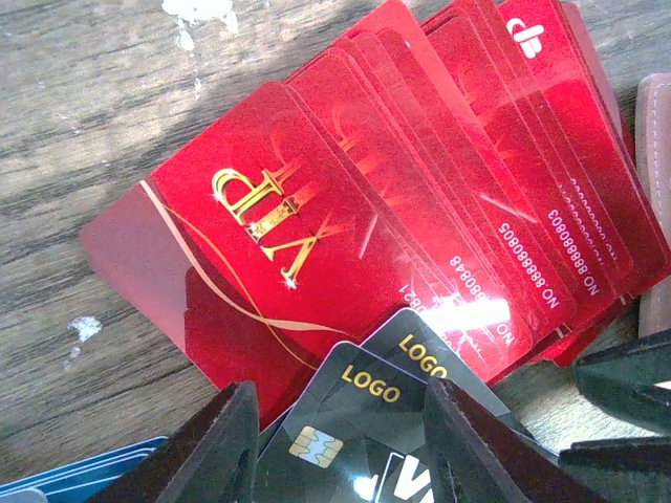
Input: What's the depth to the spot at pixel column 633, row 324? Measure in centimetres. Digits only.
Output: 13
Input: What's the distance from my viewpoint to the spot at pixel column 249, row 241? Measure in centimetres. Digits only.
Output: 9
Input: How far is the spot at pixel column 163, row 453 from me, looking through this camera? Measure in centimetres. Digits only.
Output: 6
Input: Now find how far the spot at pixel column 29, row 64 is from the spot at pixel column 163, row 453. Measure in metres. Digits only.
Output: 0.08
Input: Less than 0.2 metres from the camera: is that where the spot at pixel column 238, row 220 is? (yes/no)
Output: Yes
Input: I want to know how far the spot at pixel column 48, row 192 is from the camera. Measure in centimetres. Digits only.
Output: 9
